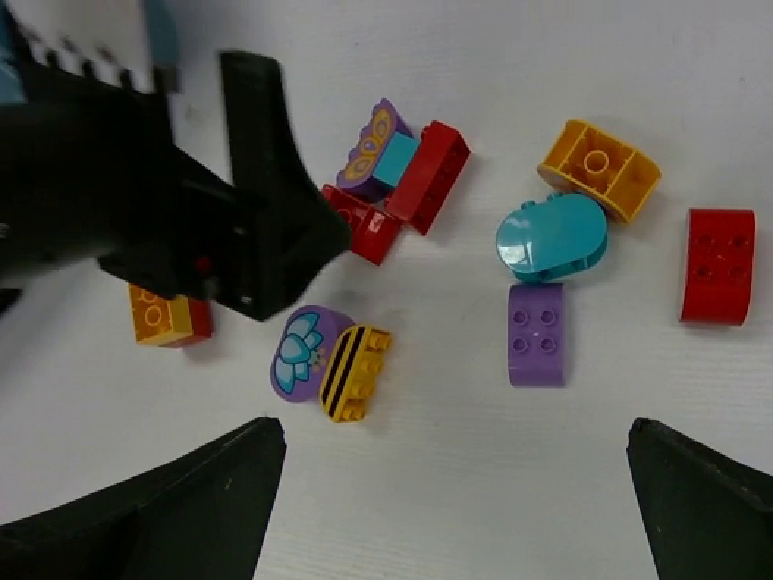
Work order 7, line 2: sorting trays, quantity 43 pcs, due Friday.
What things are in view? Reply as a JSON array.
["toy building bricks", "black robot gripper parts", "white surface", "blurry blue object"]
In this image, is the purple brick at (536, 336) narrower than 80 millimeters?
yes
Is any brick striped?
Yes, one brick has black stripes.
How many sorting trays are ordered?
43 pcs
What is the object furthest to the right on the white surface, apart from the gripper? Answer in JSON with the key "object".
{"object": "red toy brick with rounded ends"}
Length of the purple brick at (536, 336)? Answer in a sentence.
Measured along its longest side, the purple brick at (536, 336) is about 59 millimeters.
